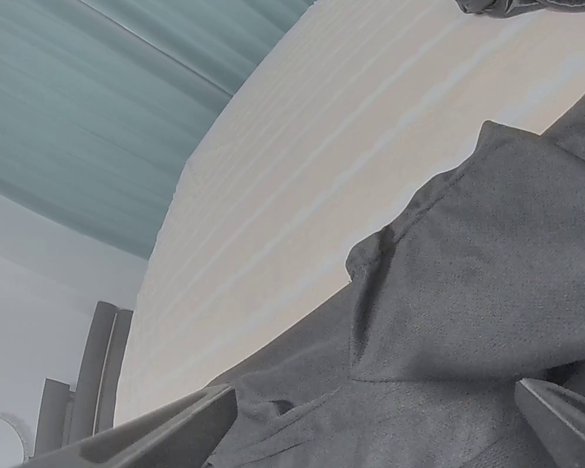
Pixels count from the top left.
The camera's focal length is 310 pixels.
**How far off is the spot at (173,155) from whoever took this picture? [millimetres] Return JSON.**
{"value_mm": 1844}

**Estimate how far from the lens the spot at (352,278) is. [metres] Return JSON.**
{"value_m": 0.209}

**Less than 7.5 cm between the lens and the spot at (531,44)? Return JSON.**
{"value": false}

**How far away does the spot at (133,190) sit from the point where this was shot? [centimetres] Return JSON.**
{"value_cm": 204.0}

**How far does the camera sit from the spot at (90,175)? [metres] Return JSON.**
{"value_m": 1.909}

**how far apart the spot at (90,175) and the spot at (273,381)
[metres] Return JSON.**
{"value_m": 2.198}

